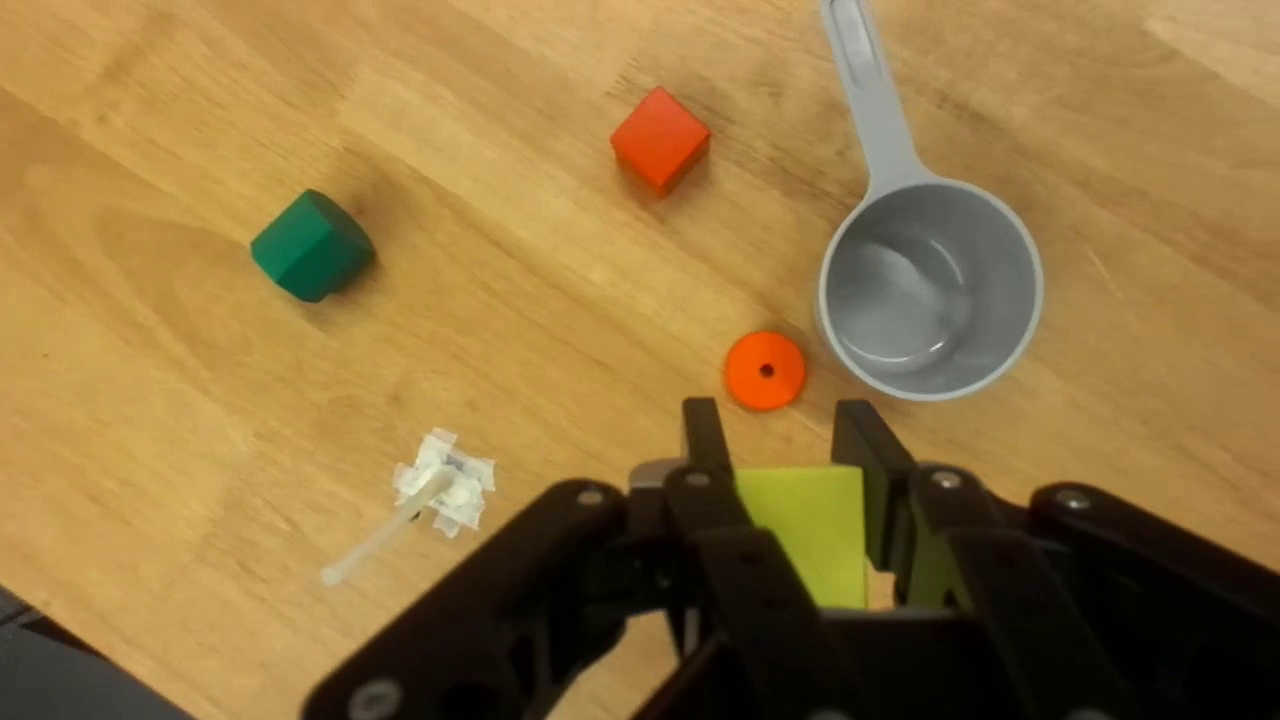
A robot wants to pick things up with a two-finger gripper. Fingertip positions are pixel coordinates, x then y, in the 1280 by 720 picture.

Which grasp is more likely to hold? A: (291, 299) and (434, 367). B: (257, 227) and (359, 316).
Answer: B

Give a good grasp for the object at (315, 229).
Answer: [[278, 305], [367, 187]]

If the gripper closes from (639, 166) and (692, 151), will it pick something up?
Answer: No

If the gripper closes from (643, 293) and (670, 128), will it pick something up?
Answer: No

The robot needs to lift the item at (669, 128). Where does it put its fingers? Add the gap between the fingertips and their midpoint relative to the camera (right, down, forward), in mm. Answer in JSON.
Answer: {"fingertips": [[619, 110], [703, 190]], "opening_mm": 54, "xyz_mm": [9, -100, 345]}

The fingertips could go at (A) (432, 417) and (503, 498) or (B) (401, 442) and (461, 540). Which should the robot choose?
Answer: B

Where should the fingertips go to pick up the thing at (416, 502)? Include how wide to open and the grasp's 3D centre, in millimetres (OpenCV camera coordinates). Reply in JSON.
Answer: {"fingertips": [[394, 480], [434, 528]], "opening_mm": 31, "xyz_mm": [-112, 69, 360]}

